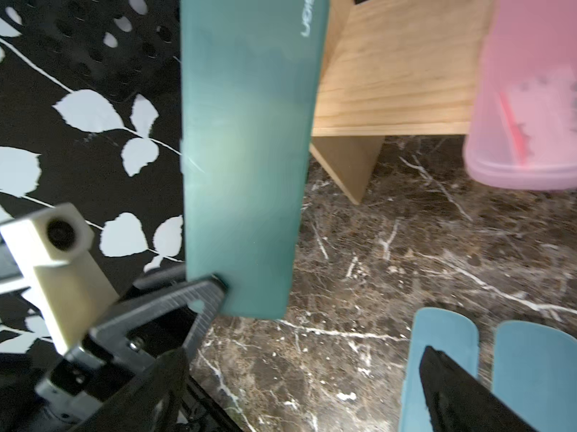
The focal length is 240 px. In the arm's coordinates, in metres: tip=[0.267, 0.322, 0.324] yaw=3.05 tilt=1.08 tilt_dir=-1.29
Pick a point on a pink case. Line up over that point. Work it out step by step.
Pink case: pixel (547, 138)
Going straight down, the gripper lands at: (434, 365)
Gap right in the image ≈ 0.125 m
Gap up in the image ≈ 0.113 m
Image right, in the arm's axes = (cos(yaw), sin(yaw)) = (cos(3.05), sin(3.05)) = (-0.996, 0.091)
Image up, in the arm's axes = (-sin(yaw), cos(yaw)) = (-0.091, -0.996)
Move = gap right * image right + gap up * image up = 0.125 * (-0.996, 0.091) + 0.113 * (-0.091, -0.996) = (-0.135, -0.101) m
New position = tip + move = (0.267, 0.322) + (-0.135, -0.101) = (0.132, 0.221) m
Length of the move = sqrt((-0.135)^2 + (-0.101)^2) = 0.169 m
Lined up before the move (within 0.02 m)? 0.169 >= 0.02, so no
